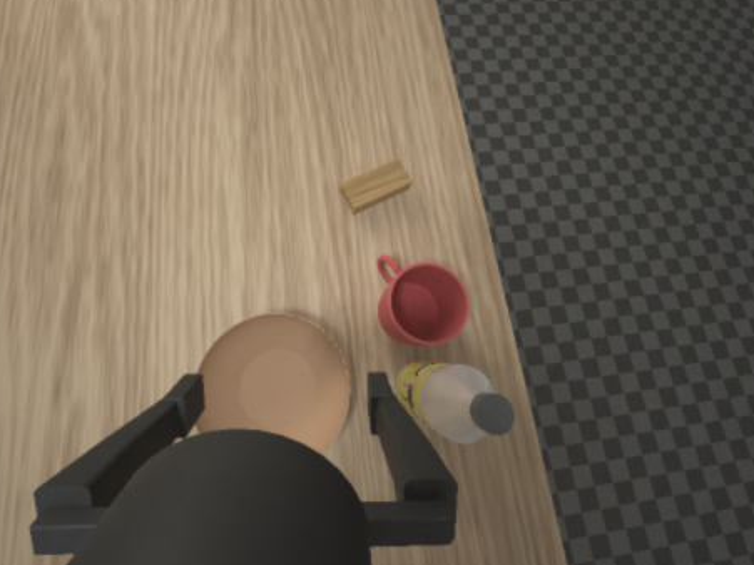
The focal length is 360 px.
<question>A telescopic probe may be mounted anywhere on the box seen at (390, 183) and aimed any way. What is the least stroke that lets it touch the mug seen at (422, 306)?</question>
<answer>9 cm.</answer>
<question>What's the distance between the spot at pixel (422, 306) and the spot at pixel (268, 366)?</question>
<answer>23 cm.</answer>
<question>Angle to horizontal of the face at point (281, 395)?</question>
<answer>0 deg.</answer>
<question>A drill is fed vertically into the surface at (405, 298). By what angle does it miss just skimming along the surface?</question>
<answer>90 deg.</answer>
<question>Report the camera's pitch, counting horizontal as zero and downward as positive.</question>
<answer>76 deg.</answer>
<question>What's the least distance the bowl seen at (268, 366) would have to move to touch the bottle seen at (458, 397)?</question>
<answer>6 cm.</answer>
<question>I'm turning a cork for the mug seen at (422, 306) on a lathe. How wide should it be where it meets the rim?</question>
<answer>9 cm.</answer>
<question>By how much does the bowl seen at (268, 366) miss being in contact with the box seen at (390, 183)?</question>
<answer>18 cm.</answer>
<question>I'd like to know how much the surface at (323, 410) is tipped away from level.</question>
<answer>40 deg.</answer>
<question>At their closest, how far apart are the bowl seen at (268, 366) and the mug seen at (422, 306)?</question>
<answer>7 cm.</answer>
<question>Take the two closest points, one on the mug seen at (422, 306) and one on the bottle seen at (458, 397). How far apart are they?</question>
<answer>2 cm.</answer>
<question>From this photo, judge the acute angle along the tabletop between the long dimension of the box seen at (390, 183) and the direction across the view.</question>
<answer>29 deg.</answer>
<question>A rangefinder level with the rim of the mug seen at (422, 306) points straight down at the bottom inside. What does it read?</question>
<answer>10 cm.</answer>
